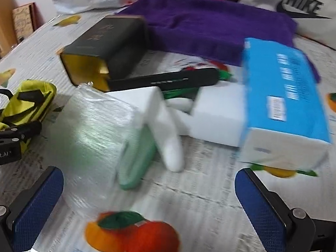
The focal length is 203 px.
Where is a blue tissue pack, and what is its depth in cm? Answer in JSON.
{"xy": [283, 97], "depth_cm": 15.7}
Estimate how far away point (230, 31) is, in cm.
35.3
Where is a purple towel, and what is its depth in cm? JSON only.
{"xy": [211, 28], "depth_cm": 36.4}
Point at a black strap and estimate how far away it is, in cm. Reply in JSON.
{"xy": [168, 81], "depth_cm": 22.0}
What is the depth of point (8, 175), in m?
0.192
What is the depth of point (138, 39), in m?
0.288
